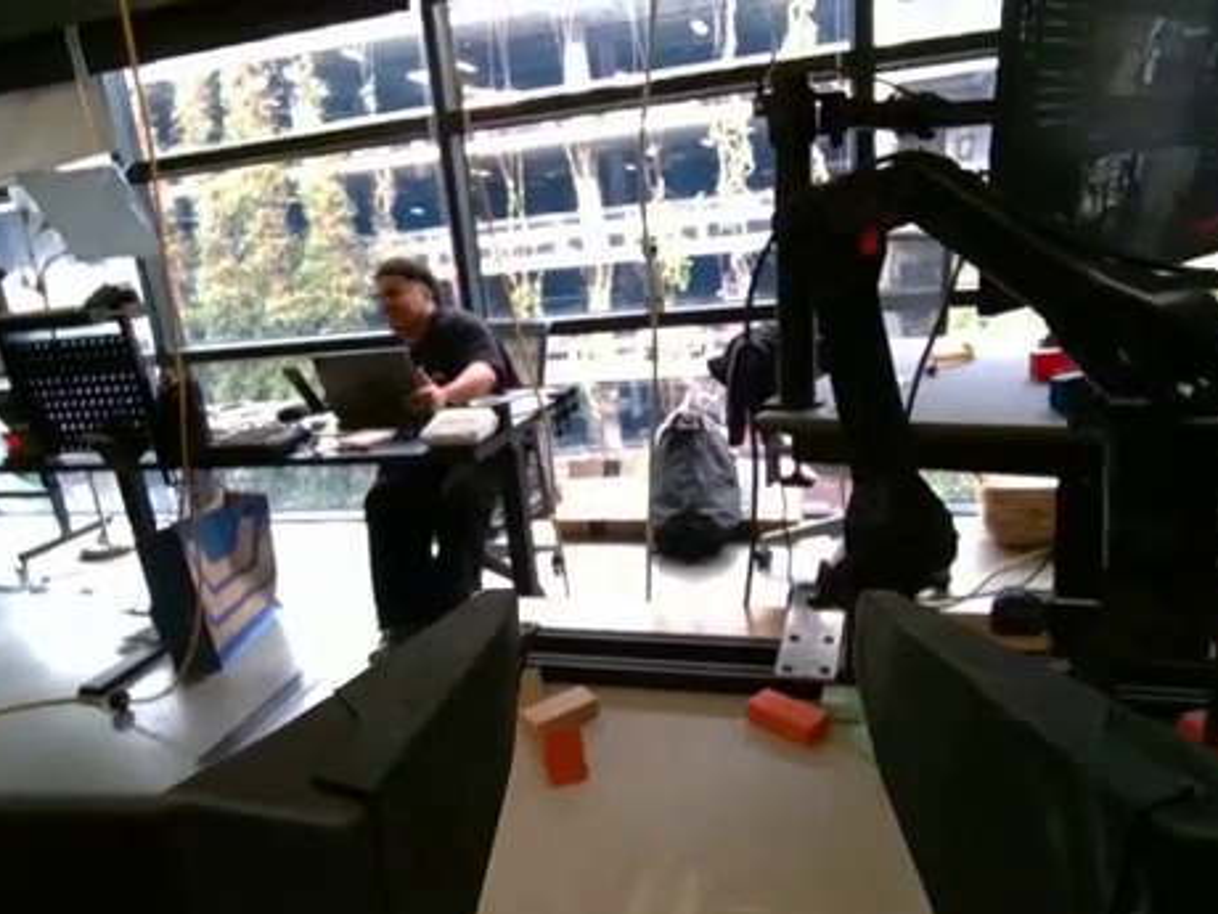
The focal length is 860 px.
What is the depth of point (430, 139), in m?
3.307
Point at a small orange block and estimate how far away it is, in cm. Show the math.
Position in the image: (777, 713)
Opposite edges: (751, 704), (823, 730)
Span in pixels = sqrt((823 - 751)^2 + (730 - 704)^2) = 77 px
Physical span: about 5.9 cm
Depth = focal length * physical span / span in pixels = 860 * 5.9 / 77 = 65.9 cm
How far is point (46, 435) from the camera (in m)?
2.362
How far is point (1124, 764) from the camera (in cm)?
6.2
